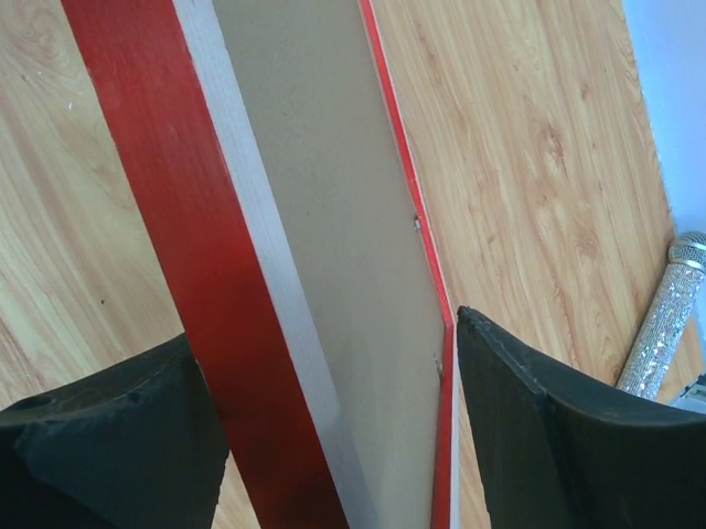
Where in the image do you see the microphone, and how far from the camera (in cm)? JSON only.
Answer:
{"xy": [671, 309], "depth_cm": 51.6}

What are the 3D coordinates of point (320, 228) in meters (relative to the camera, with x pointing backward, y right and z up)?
(-0.122, -0.008, 0.009)

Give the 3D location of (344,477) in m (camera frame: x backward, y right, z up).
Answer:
(-0.095, -0.002, -0.043)

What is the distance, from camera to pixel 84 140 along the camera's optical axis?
318mm

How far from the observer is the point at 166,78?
75 mm

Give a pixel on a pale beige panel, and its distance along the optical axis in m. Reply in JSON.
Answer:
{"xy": [340, 220], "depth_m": 0.142}

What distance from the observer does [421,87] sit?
0.412 metres

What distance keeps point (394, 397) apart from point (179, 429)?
7.7cm

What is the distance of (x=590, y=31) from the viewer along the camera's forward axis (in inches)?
19.06

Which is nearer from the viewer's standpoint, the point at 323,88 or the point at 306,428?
the point at 306,428

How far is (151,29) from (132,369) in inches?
2.49

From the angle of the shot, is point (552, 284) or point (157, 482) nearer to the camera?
point (157, 482)

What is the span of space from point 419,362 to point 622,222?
42.4cm

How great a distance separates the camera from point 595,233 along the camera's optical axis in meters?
0.506

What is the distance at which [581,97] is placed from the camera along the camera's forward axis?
485 mm

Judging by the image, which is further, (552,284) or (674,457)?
(552,284)

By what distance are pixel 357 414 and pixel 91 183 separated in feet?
0.940

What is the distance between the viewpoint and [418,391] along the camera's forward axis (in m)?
0.196

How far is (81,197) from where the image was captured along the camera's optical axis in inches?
12.57
